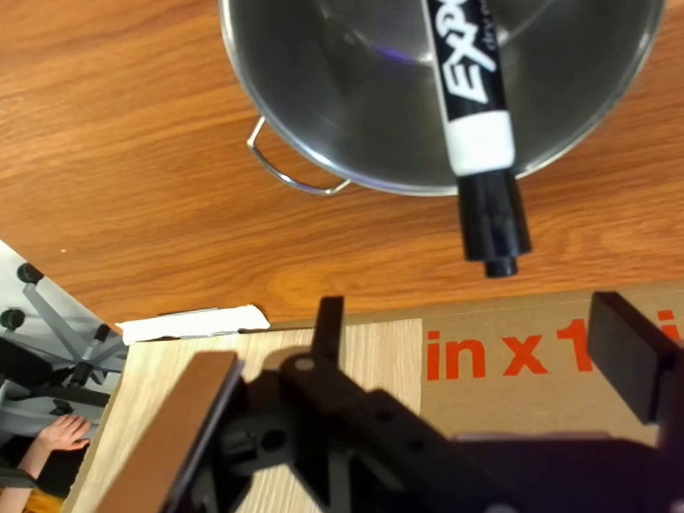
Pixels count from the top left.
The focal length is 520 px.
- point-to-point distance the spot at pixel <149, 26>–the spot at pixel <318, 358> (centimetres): 16
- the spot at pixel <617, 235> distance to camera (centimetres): 25
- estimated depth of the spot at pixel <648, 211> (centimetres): 24
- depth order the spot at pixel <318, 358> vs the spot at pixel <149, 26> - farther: spot at pixel <149, 26>
